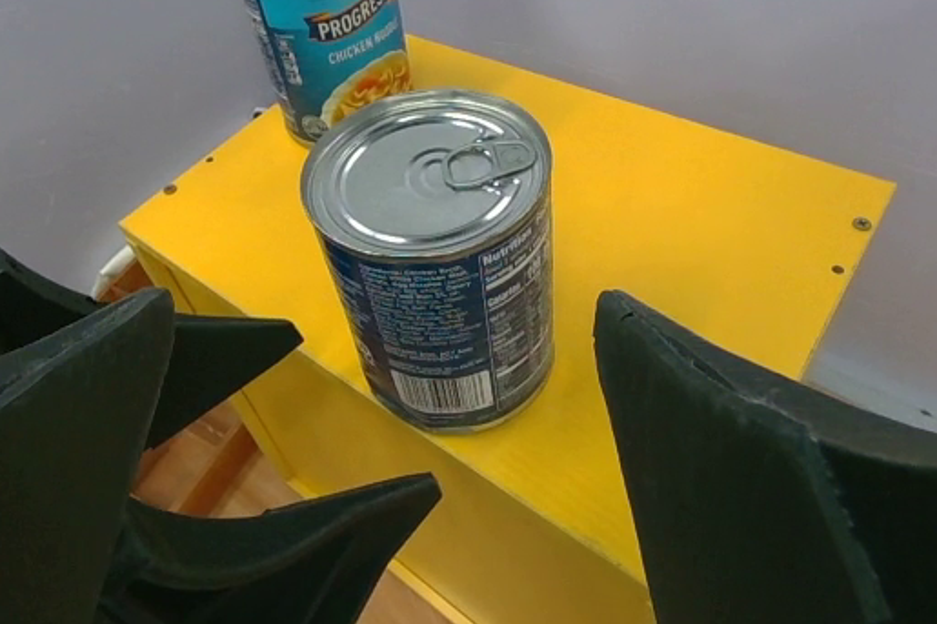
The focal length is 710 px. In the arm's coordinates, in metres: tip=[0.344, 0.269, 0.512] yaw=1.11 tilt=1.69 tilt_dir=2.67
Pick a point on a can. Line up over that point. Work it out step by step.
Can: at (426, 191)
Going straight down, the gripper lands at: (454, 579)
Error right in the image ≈ 0.005 m, after correcting for the viewing angle (in raw pixels, the point is left of the landing spot)
Error up in the image ≈ 0.084 m
Image right, in the arm's axes = (cos(yaw), sin(yaw)) = (cos(1.11), sin(1.11)) = (0.445, 0.896)
Image up, in the arm's axes = (-sin(yaw), cos(yaw)) = (-0.896, 0.445)
Move = error right × image right + error up × image up = 0.005 × (0.445, 0.896) + 0.084 × (-0.896, 0.445) = (-0.073, 0.042) m
Target = tip + move = (0.344, 0.269) + (-0.073, 0.042) = (0.271, 0.311) m
Distance to move = √((-0.073)² + 0.042²) = 0.084 m
Lined up to begin with (within 0.02 m)? 0.084 ≥ 0.02, so no
